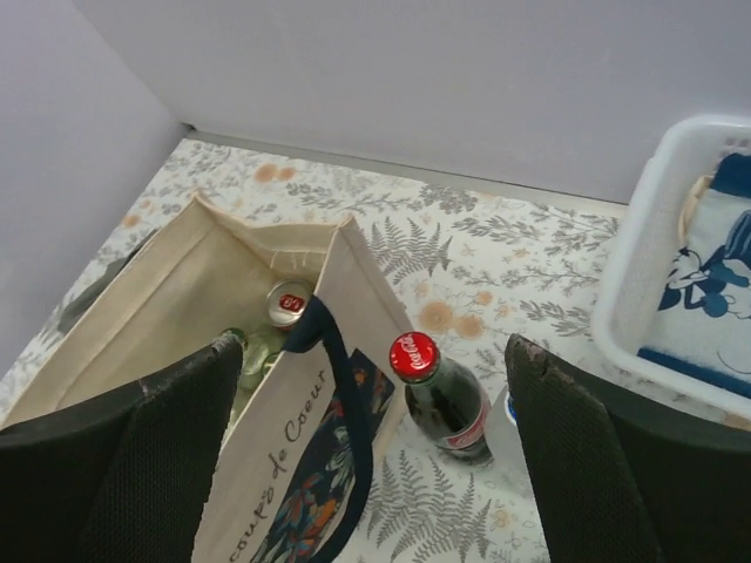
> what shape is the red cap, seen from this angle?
round
> Gripper needs to go left or right to reach the cola bottle at column 452, row 411?
Right
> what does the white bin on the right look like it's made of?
It looks like it's made of plastic.
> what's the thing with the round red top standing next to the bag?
a Coca-Cola bottle
> How big is the sideways gap from the hand to the basket at column 641, row 275, and which way? I need it in cm. Round it.
Right 23 cm
